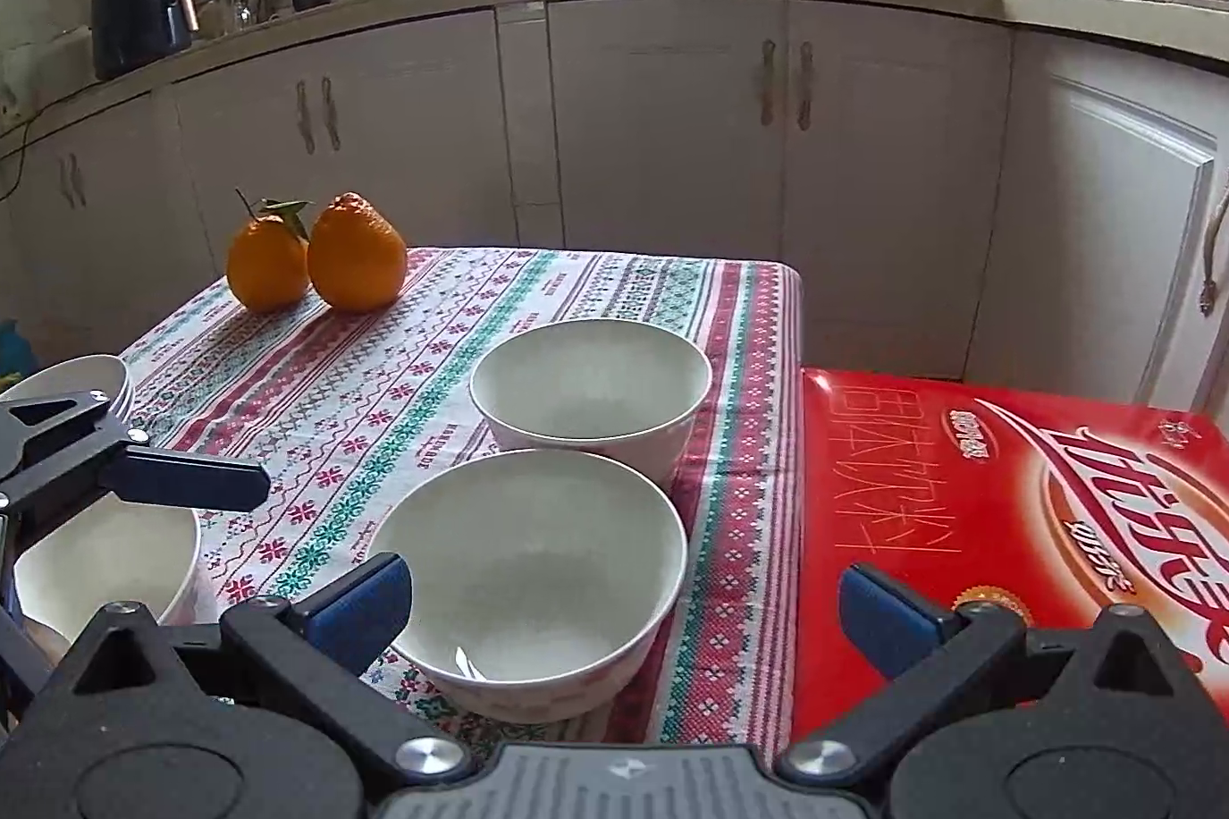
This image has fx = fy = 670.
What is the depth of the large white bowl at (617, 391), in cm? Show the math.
Physical size ≈ 10.6 cm
Edge pixels: (478, 364), (694, 414)
Apparent size = √((694 - 478)² + (414 - 364)²) = 222 px
Depth = focal length · physical size / apparent size = 670 · 10.6 / 222 = 32.0 cm
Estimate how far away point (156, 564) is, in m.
0.244
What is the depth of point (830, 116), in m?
0.957
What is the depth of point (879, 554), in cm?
28.6
